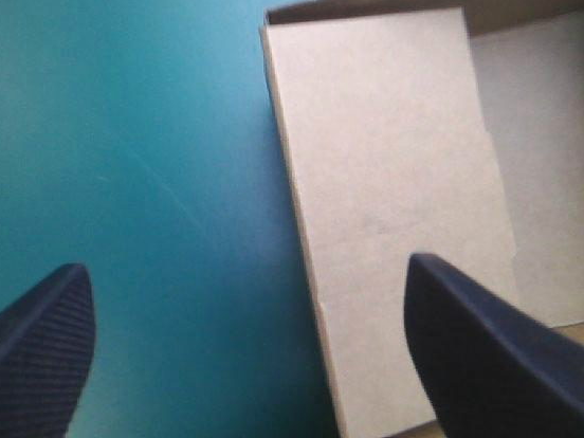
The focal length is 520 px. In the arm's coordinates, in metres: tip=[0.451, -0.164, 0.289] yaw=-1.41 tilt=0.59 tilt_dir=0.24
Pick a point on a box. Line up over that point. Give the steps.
Box: pixel (429, 93)
Going straight down, the gripper lands at: (264, 283)
Error right in the image ≈ 0.076 m
Error up in the image ≈ 0.080 m
Image right, in the arm's axes = (cos(yaw), sin(yaw)) = (cos(-1.41), sin(-1.41)) = (0.160, -0.987)
Image up, in the arm's axes = (-sin(yaw), cos(yaw)) = (0.987, 0.160)
Move = error right * image right + error up * image up = 0.076 * (0.160, -0.987) + 0.080 * (0.987, 0.160) = (0.091, -0.062) m
Goal = tip + move = (0.451, -0.164) + (0.091, -0.062) = (0.542, -0.226) m
Distance to move = sqrt(0.091^2 + (-0.062)^2) = 0.110 m
Already lined up (within 0.02 m)? 0.110 >= 0.02, so no
